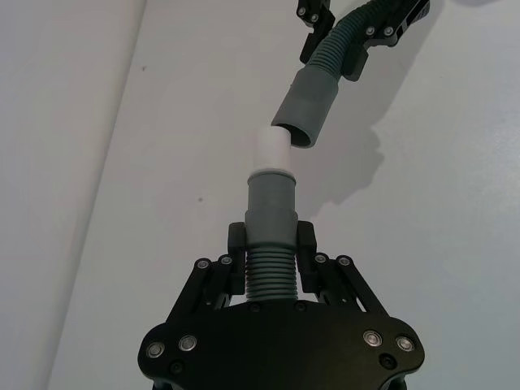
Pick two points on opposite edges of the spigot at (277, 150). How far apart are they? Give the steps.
Physical size ≈ 1.9 cm
Edge pixels: (255, 150), (290, 151)
Apparent size = sqrt((290 - 255)^2 + (151 - 150)^2) = 35 px
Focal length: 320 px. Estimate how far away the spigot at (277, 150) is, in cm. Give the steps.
Depth = focal length * physical size / apparent size = 320 * 1.9 / 35 = 17.4 cm
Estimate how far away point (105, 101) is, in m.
0.521
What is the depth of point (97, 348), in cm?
34.0
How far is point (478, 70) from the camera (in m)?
0.278
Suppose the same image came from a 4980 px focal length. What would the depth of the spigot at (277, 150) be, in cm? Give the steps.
Depth = focal length * physical size / apparent size = 4980 * 1.9 / 35 = 270.3 cm
